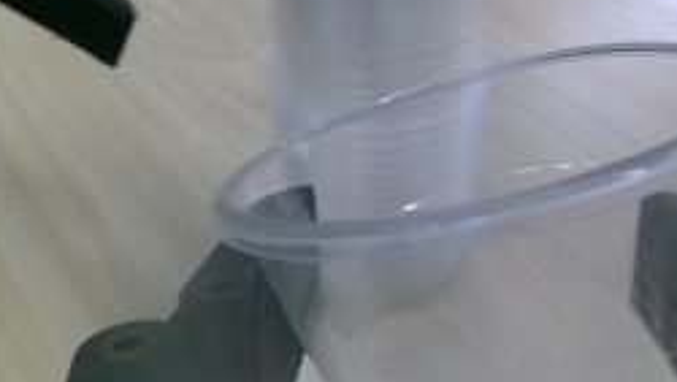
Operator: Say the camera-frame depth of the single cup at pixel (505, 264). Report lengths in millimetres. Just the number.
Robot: 60
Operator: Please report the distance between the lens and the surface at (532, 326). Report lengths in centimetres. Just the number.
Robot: 6.3
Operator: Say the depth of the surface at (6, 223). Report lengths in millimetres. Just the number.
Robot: 277
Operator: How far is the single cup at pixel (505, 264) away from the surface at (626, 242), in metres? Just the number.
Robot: 0.013
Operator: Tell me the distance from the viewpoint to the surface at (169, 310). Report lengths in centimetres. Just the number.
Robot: 23.7
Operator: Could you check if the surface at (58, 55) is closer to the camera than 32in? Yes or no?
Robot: Yes.
